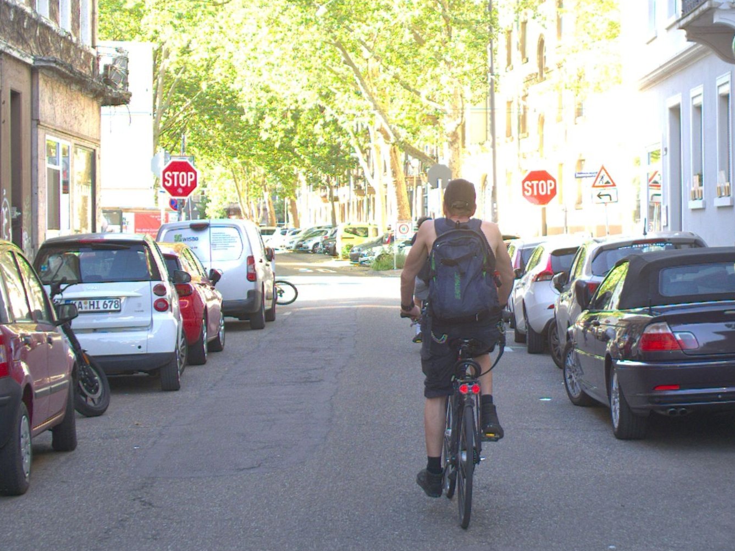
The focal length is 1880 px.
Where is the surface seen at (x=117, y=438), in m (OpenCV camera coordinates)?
(-1.87, 1.22, 14.25)

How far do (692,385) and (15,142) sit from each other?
20.3 m

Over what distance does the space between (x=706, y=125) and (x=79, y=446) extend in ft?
74.1

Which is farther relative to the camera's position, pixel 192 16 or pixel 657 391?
pixel 192 16

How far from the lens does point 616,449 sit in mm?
13315

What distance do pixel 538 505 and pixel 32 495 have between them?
2937 millimetres

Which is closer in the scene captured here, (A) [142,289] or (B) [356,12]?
(A) [142,289]

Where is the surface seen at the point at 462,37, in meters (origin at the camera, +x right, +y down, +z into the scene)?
(3.39, -8.45, 66.95)

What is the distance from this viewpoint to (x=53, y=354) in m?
11.6

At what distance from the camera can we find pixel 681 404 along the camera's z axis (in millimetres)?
12932

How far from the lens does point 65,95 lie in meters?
35.0

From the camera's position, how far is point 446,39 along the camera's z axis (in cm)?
6718

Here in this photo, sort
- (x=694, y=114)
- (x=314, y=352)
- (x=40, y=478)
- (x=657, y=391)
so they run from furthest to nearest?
(x=694, y=114) > (x=314, y=352) > (x=657, y=391) > (x=40, y=478)

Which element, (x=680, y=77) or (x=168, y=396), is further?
(x=680, y=77)

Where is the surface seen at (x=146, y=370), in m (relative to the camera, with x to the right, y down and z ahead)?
(-2.12, 0.91, 18.20)

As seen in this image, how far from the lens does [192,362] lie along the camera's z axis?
59.8ft

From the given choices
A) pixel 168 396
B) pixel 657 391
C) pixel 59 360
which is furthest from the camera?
pixel 168 396

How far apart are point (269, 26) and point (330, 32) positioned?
8.51 feet

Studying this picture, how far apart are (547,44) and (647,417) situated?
65647mm

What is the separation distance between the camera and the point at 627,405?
547 inches

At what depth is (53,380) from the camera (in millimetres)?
11612

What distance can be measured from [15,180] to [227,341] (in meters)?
8.16

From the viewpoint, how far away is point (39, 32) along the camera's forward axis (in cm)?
3299
